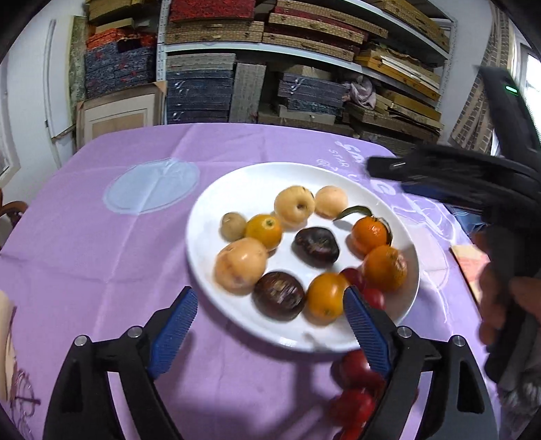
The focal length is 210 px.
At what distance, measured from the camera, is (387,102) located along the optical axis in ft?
3.43

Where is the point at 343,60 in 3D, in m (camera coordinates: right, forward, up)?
(0.415, 0.927, 0.932)

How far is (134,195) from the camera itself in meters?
0.27

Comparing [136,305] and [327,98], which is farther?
[327,98]

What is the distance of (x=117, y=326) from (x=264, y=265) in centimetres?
14.9

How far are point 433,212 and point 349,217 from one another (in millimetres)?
260

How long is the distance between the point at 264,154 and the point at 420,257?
336mm

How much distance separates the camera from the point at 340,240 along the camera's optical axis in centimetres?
24.5

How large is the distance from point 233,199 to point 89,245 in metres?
0.20

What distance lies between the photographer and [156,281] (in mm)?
180

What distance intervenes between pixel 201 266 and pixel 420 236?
33.2cm

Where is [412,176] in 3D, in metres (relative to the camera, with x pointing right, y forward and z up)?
(0.092, 0.114, 0.029)

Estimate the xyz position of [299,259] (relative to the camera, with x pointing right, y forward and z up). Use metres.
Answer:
(0.030, 0.217, -0.041)

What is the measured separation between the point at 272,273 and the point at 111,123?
4.385 ft

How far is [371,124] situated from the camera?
113.8cm

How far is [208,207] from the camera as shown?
224 mm

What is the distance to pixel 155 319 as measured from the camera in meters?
0.08

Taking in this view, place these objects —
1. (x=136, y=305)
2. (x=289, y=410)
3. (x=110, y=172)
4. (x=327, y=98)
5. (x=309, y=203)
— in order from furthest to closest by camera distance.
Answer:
(x=327, y=98), (x=110, y=172), (x=309, y=203), (x=136, y=305), (x=289, y=410)

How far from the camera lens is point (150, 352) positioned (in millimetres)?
59

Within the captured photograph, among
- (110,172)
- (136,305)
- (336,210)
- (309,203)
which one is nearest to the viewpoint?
(136,305)

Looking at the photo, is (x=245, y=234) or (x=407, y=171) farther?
(x=245, y=234)

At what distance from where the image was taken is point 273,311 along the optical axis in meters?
0.15
